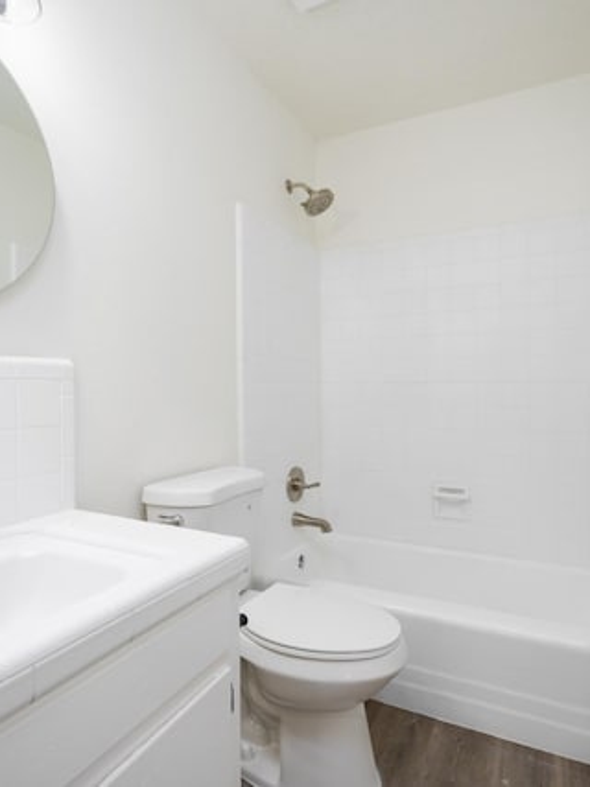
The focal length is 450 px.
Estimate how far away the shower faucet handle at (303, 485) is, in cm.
212.3
